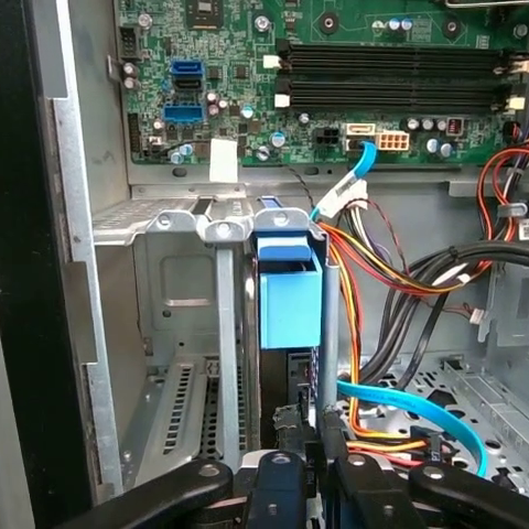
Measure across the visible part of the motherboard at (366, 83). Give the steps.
True span ≈ 24.3 cm
Edges: (122, 83), (522, 83)
Span in pixels = 522 − 122 = 400 px
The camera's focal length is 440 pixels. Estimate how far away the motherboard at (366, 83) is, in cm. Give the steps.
Distance from the camera = focal length × true span ÷ span in pixels = 440 × 24.3 ÷ 400 = 26.7 cm
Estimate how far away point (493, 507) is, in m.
0.093
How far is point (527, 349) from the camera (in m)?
0.278
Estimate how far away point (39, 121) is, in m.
0.110
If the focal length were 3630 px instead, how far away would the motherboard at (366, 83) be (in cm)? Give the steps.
Distance from the camera = focal length × true span ÷ span in pixels = 3630 × 24.3 ÷ 400 = 220.5 cm
